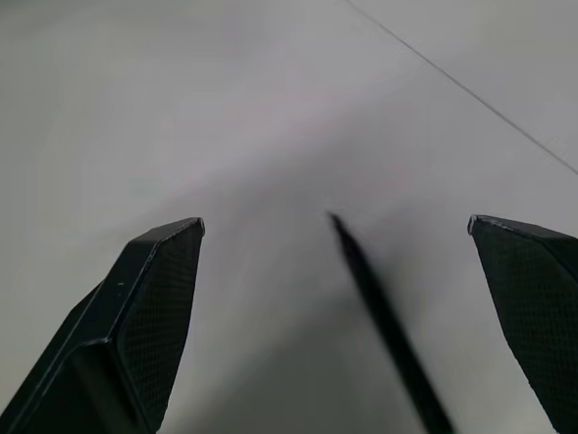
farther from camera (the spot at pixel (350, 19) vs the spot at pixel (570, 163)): the spot at pixel (350, 19)
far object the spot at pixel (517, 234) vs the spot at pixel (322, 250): the spot at pixel (322, 250)
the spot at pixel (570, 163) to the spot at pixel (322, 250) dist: 18 centimeters
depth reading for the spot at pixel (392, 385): 16 centimeters
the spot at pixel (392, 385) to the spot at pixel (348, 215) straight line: 8 centimeters
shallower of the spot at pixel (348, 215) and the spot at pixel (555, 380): the spot at pixel (555, 380)
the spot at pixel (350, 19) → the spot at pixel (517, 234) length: 25 centimeters
